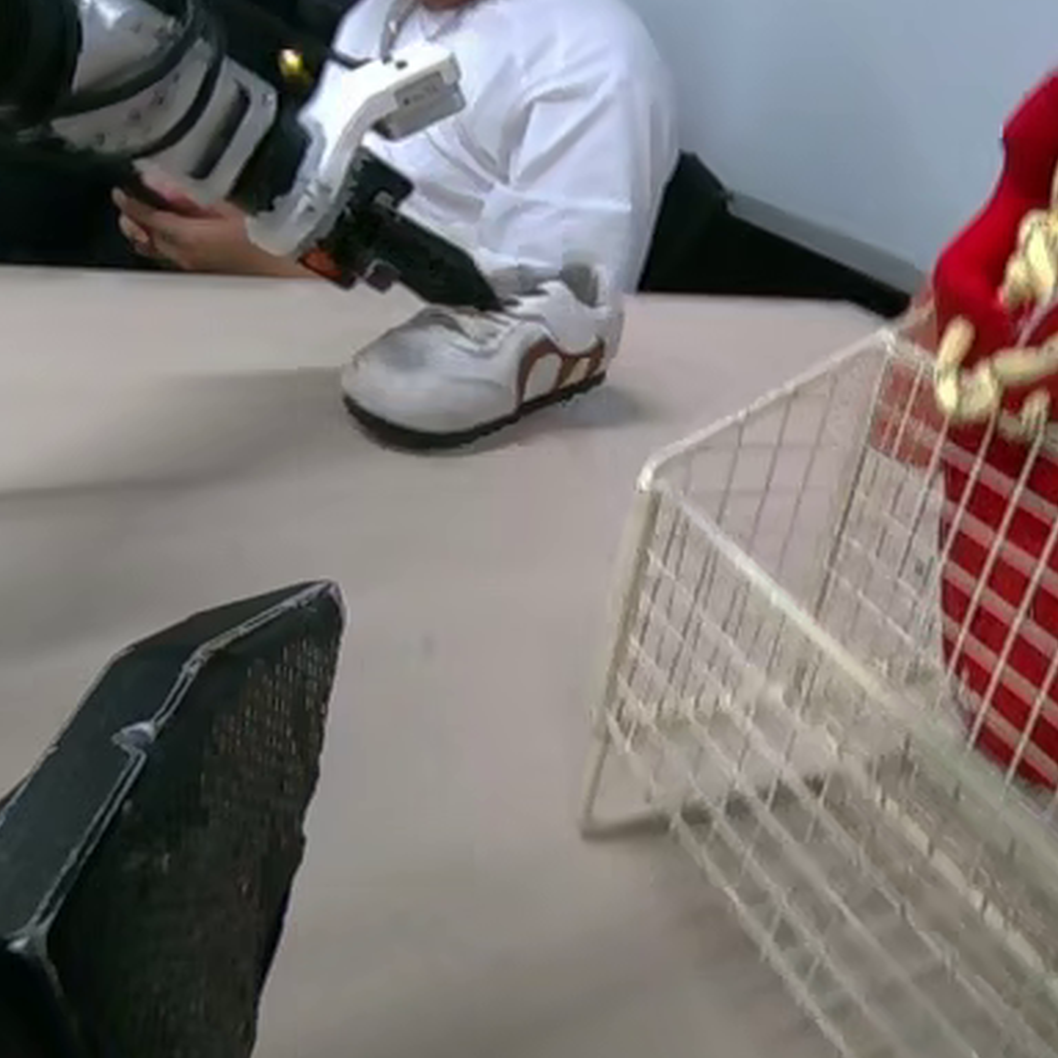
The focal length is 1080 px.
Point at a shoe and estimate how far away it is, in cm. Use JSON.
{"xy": [450, 378], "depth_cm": 47.4}
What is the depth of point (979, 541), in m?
0.25
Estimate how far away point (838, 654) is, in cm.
21.6
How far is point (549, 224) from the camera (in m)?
0.86
